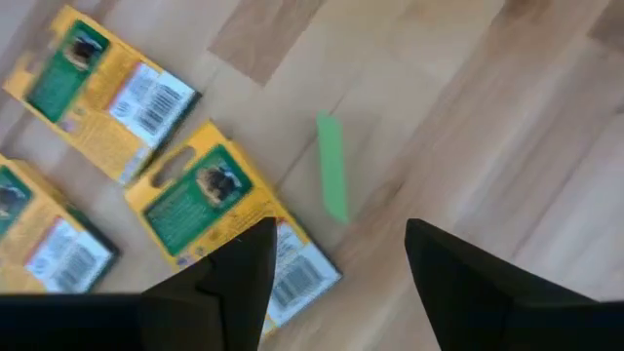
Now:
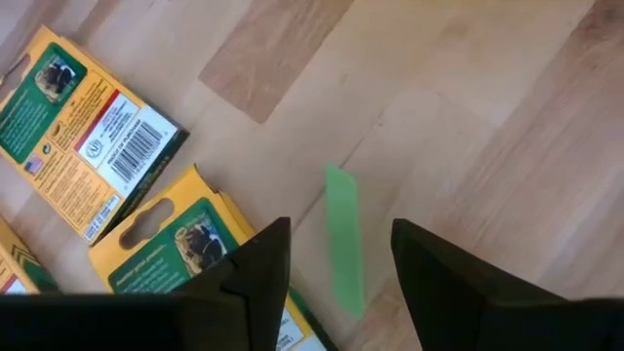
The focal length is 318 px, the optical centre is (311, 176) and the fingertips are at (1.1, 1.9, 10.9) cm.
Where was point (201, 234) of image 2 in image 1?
[219, 173]
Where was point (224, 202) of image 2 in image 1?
[236, 147]
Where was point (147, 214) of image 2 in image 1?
[173, 159]
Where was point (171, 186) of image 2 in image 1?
[191, 136]
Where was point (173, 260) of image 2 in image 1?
[196, 195]
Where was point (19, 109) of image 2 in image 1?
[52, 78]
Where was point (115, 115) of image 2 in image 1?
[139, 80]
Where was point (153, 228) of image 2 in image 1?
[178, 170]
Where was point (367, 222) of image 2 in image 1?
[349, 160]
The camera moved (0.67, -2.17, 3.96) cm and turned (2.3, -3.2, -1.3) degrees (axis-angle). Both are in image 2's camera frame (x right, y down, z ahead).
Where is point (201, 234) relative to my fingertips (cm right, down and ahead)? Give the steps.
Match in image 1: (219, 173)
Lens distortion: small
With the camera's turn undone = (219, 173) rotated by (-2.3, 3.2, 1.3) degrees = (238, 184)
Disparity in y = 184 − 234 = -50 px
Pixels from centre = 184 − 176 = 8 px
Depth = (focal length × move down − pixels from centre × move ahead) ÷ disparity = (318 × (-2.17) − 8 × 3.96) ÷ (-50) = (-690.06 − 31.68) ÷ (-50) = -721.74 ÷ (-50) = 14.4 cm
Right of the camera = (x − centre x) × depth ÷ focal length = (201 − 311) × 14.4 ÷ 318 = -5.0 cm
Down from the camera = (y − centre y) × depth ÷ focal length = (234 − 176) × 14.4 ÷ 318 = 2.6 cm
From the fingertips = (right, down, depth) − fingertips = (-5.0, 2.6, 14.4) − (1.1, 1.9, 10.9) = (-6.1, 0.7, 3.5) cm
Is that point where the fingertips would close? no
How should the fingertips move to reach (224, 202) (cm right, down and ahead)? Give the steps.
Match in image 1: (236, 147)
Lens distortion: small
With the camera's turn undone = (236, 147) rotated by (-2.3, 3.2, 1.3) degrees = (255, 159)
Disparity in y = 159 − 202 = -43 px
Pixels from centre = 159 − 176 = -17 px
Depth = (focal length × move down − pixels from centre × move ahead) ÷ disparity = (318 × (-2.17) − (-17) × 3.96) ÷ (-43) = (-690.06 − (-67.32)) ÷ (-43) = -622.74 ÷ (-43) = 14.5 cm
Right of the camera = (x − centre x) × depth ÷ focal length = (224 − 311) × 14.5 ÷ 318 = -4.0 cm
Down from the camera = (y − centre y) × depth ÷ focal length = (202 − 176) × 14.5 ÷ 318 = 1.2 cm
From the fingertips = (right, down, depth) − fingertips = (-4.0, 1.2, 14.5) − (1.1, 1.9, 10.9) = (-5.1, -0.7, 3.6) cm
Is that point where the fingertips would close? no
